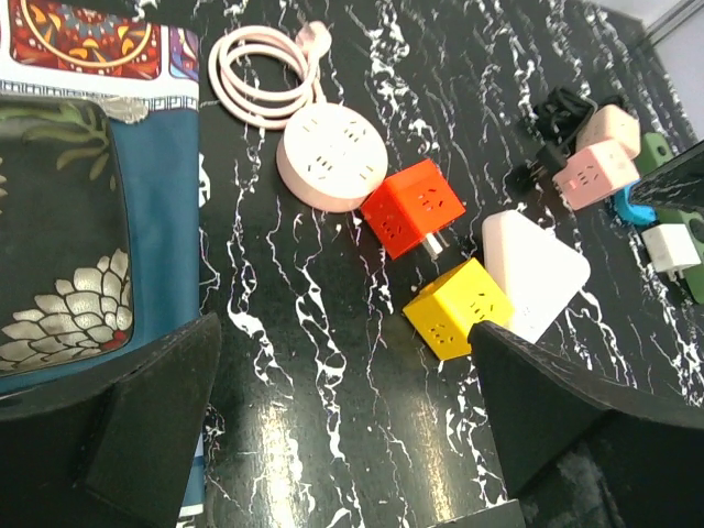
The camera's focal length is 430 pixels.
What's the distance between the surface at (427, 472) and the surface at (193, 77)? No need to be exact. Don't use digits. Thirty-nine centimetres
What's the z-distance of the surface at (316, 415) from the camera? No need to be exact. Don't use digits. Thirty-three centimetres
Is the surface at (198, 418) in excess of 30 centimetres from the lens? Write 1 for yes and 0 for no. 0
Quick one: depth of the surface at (184, 492)? No need to be exact. Don't use digits. Twelve centimetres
